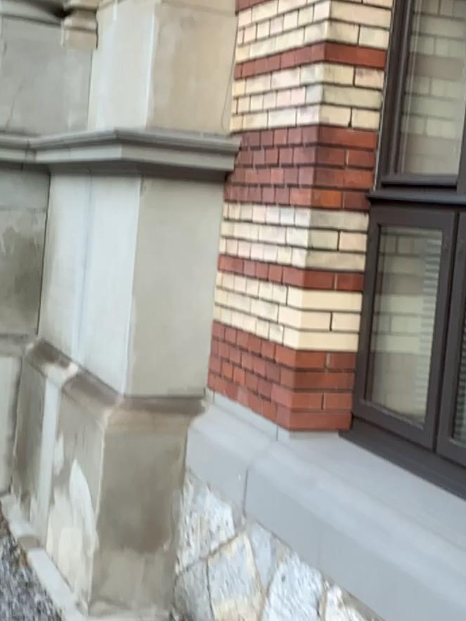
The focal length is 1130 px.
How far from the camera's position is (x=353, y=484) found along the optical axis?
3330 millimetres

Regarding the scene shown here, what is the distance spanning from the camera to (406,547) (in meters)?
2.91

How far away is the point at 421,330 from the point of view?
13.2 ft

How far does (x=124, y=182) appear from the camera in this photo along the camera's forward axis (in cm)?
465

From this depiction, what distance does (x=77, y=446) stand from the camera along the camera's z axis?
473cm

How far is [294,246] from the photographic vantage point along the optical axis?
399 cm

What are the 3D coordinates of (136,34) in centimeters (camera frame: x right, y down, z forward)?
(-41, -118, 478)

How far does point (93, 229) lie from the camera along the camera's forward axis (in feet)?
15.8

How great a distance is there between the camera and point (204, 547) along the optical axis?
4220 mm

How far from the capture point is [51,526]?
4.88m

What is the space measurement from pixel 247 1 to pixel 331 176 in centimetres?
95

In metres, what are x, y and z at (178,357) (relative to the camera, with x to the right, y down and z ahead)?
(-0.23, 0.19, 4.71)

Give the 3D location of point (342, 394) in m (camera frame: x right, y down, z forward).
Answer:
(0.38, 0.29, 3.93)
